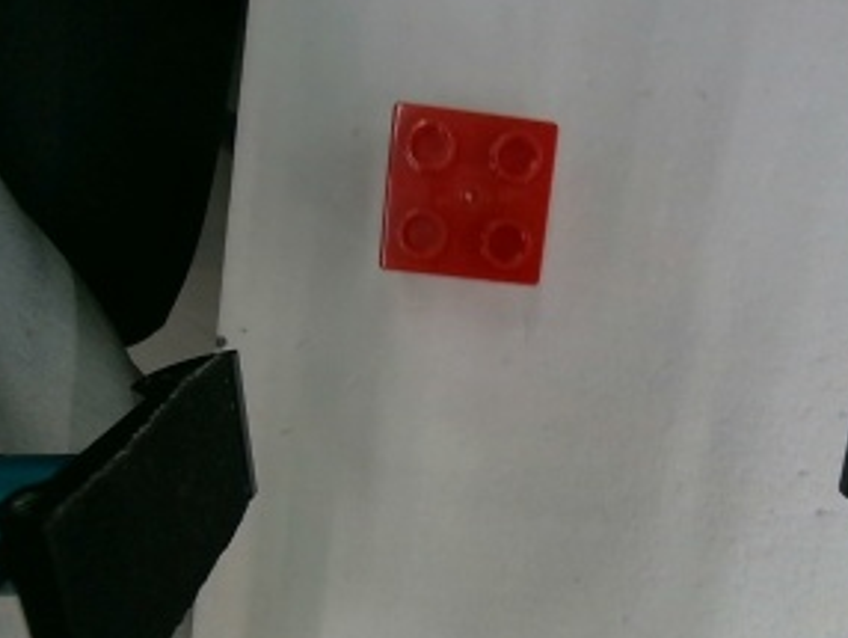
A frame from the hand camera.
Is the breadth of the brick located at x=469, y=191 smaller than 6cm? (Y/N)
Y
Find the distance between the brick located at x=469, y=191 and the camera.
118mm
